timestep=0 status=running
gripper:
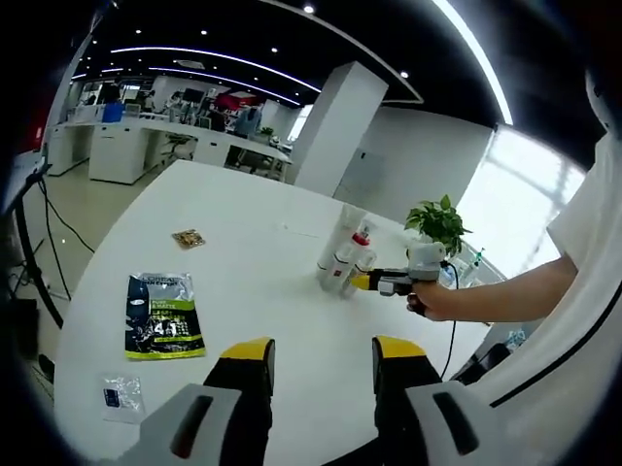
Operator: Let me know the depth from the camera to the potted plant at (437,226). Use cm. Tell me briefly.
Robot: Around 96.1cm.
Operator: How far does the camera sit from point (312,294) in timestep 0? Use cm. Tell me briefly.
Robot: Looks like 41.3cm.
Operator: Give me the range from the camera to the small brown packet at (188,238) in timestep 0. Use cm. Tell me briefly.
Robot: Close to 37.5cm.
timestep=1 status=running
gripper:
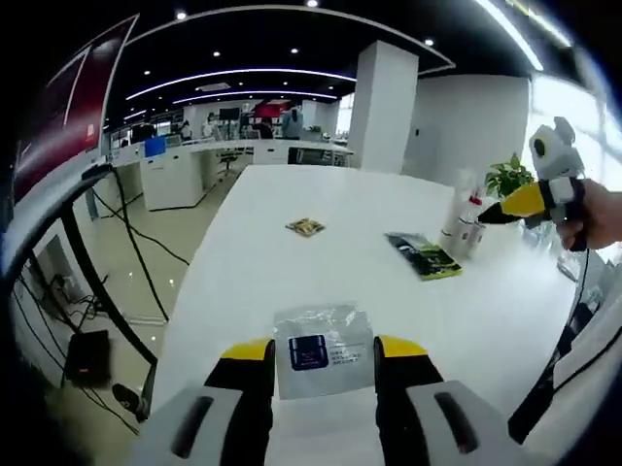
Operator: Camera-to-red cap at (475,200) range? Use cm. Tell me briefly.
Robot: The camera is 33.6cm from the red cap at (475,200).
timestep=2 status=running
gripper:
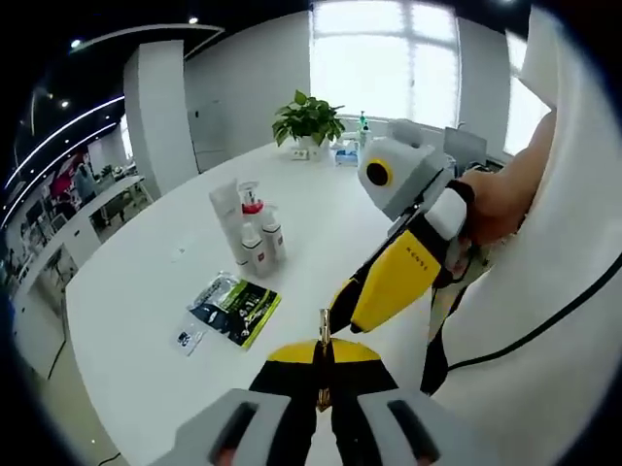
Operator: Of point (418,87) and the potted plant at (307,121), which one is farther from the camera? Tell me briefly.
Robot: Point (418,87) lies farther out.
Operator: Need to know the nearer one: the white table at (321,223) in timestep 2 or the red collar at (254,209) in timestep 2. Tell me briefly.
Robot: That's the red collar.
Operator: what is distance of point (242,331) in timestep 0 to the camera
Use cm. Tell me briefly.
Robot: Looks like 26.5cm.
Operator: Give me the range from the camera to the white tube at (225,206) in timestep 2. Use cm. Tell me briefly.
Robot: The depth is 30.0cm.
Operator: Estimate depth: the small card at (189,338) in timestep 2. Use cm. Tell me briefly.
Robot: I'd estimate 27.2cm.
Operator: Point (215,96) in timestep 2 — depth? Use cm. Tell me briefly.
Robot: Depth: 217.3cm.
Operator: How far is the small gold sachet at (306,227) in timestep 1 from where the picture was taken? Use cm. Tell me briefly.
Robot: About 39.9cm.
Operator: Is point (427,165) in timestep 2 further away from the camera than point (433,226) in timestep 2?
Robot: Yes.
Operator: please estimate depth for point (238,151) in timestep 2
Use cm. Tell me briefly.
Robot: Close to 266.2cm.
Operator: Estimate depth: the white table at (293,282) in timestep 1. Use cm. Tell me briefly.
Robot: Roughly 26.6cm.
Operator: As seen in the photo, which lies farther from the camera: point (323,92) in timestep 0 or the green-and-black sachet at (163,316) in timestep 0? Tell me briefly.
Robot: Point (323,92) in timestep 0, I'd say.
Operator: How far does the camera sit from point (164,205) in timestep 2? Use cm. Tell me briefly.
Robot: 70.6cm from the camera.
